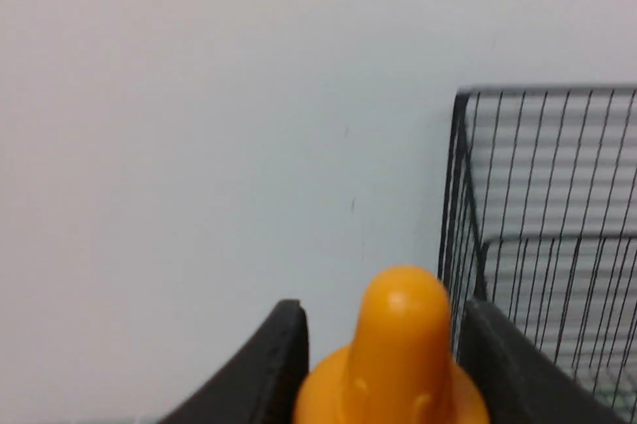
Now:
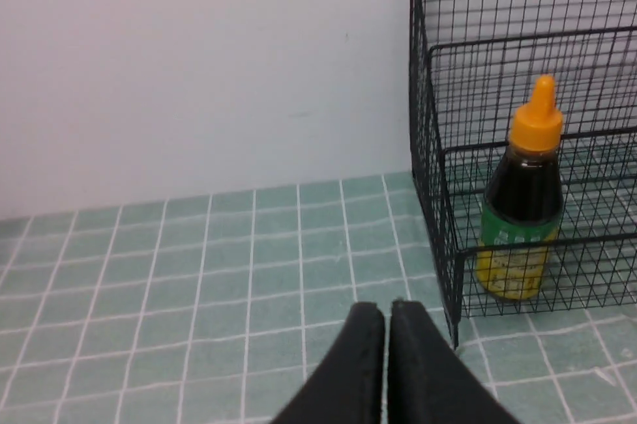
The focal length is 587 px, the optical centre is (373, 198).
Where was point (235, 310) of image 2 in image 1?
out of view
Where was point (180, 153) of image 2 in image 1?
[96, 351]
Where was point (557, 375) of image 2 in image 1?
out of view
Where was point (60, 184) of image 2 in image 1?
out of view
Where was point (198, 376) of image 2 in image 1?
out of view
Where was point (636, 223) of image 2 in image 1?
out of view
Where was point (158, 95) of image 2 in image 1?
[69, 268]
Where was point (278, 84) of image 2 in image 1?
[249, 264]
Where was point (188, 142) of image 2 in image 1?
[109, 337]
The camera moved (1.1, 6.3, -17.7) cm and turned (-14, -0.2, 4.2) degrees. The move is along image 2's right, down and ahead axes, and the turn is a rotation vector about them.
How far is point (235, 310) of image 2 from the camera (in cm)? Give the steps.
In image 1: out of view, so can't triangulate
Depth ≈ 51.0 cm
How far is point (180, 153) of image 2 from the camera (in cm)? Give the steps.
In image 1: (96, 351)
Lens distortion: small
With the camera's turn undone = (96, 351) rotated by (14, 0.2, -4.2) degrees = (115, 223)
Disparity in y = 223 - 153 = 70 px
Pixels from centre = 223 - 198 = 25 px
Depth = (focal length * move down - pixels from centre * move ahead) / disparity = (587 * 6.3 - 25 * (-17.7)) / 70 = (3698.1 - (-442.5)) / 70 = 4140.6 / 70 = 59.2 cm
